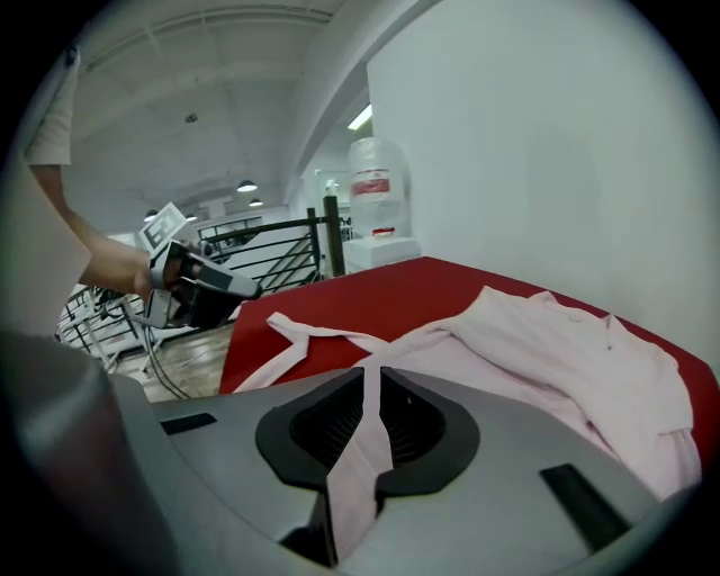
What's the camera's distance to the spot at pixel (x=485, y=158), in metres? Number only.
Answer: 0.429
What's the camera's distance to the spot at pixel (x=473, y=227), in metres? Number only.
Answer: 0.560
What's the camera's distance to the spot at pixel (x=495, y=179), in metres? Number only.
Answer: 0.430
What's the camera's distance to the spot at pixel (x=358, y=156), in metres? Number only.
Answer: 0.633
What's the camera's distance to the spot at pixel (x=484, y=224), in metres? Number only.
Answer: 0.518
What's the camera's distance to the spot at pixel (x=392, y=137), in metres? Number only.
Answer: 0.750
